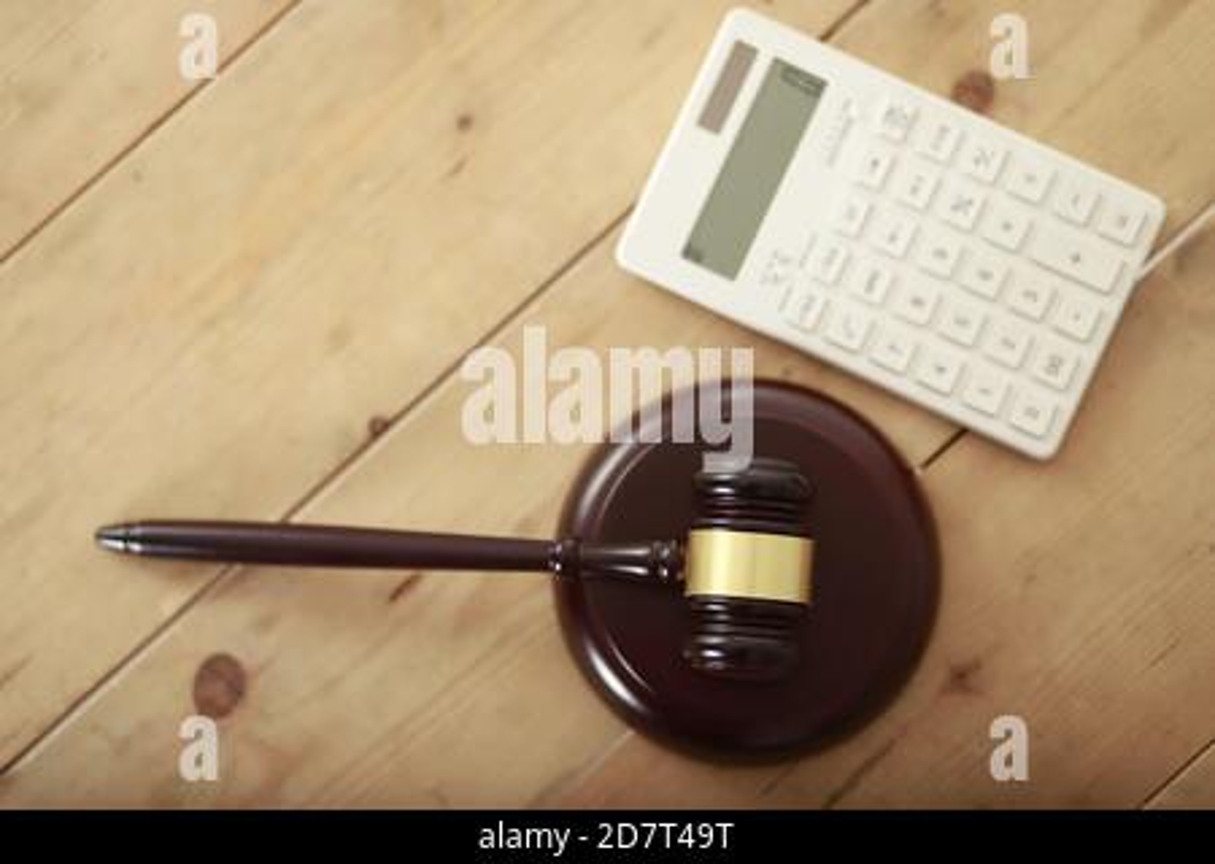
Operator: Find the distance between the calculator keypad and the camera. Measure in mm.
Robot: 783
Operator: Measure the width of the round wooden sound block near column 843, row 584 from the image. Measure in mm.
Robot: 130
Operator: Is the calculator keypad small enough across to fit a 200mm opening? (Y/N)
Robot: Y
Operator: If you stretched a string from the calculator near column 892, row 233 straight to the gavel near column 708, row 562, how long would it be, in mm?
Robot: 142
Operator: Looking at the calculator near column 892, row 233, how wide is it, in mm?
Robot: 100
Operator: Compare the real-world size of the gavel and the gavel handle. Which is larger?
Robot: gavel
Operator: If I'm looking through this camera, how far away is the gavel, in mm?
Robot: 728
